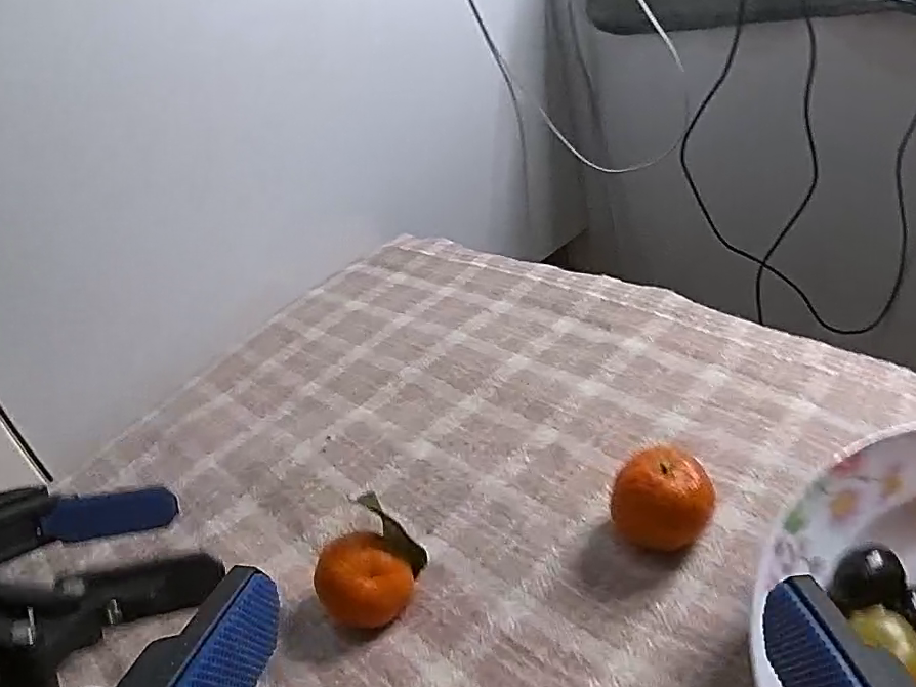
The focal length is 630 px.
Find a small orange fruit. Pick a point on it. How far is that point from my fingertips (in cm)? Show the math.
Where the fingertips would meet: pixel (522, 575), depth ≈ 12.9 cm
Small orange fruit: pixel (663, 498), depth ≈ 21.9 cm
Forward = object depth − fingertip depth = 21.9 − 12.9 = 9.0 cm
Right of the fingertips ≈ 5.1 cm
Down from the fingertips ≈ -0.2 cm
Distance = √(forward² + right² + down²) = √(9.0² + 5.1² + (-0.2)²) = 10.3 cm
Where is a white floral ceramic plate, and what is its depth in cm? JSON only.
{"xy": [879, 488], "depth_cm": 20.4}
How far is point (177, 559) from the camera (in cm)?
16.4
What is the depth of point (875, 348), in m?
0.573
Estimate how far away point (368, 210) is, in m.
0.507
